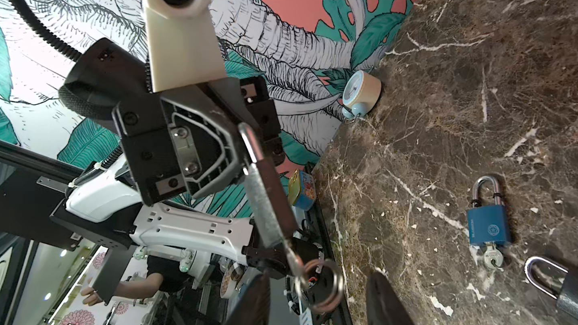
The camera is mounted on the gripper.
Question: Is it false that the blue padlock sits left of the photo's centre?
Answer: yes

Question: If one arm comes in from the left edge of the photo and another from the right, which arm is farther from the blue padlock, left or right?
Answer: left

